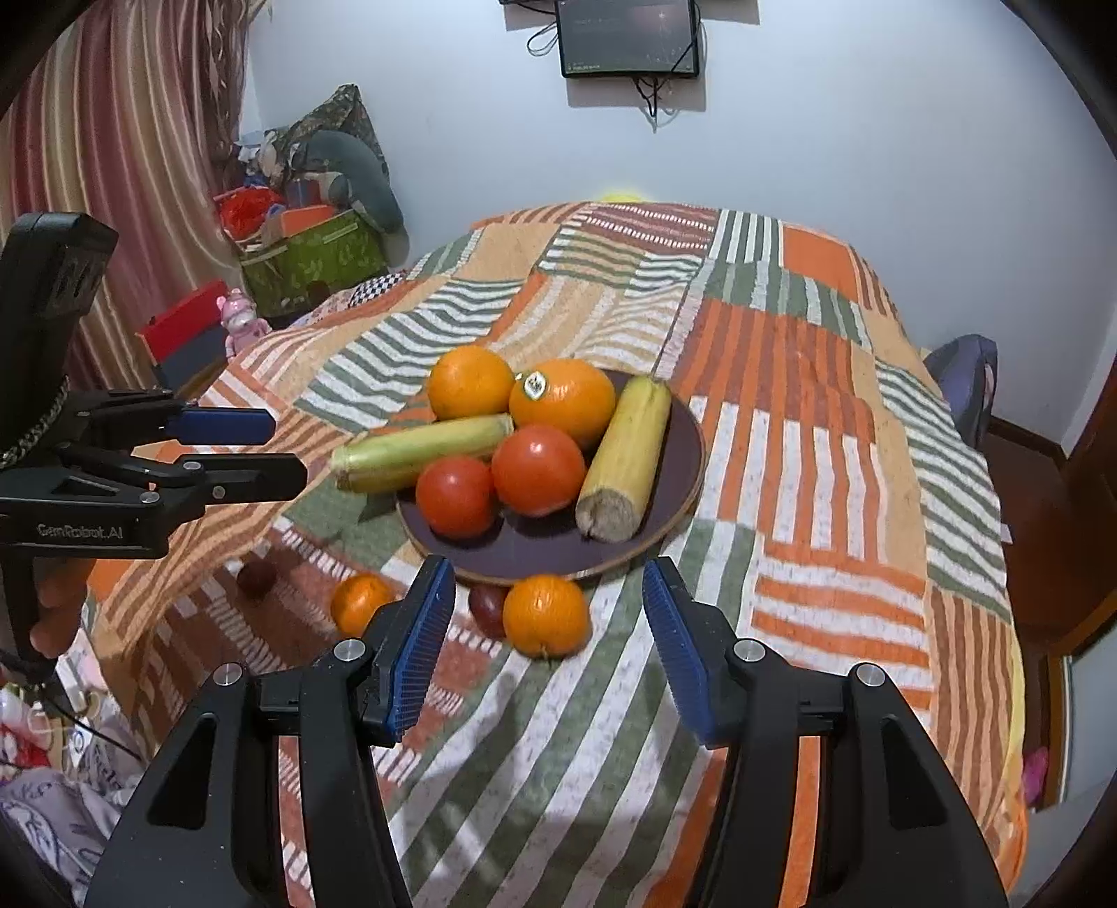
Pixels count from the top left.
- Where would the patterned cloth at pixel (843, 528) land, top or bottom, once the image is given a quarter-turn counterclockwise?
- top
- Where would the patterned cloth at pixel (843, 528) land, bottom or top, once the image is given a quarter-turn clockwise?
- bottom
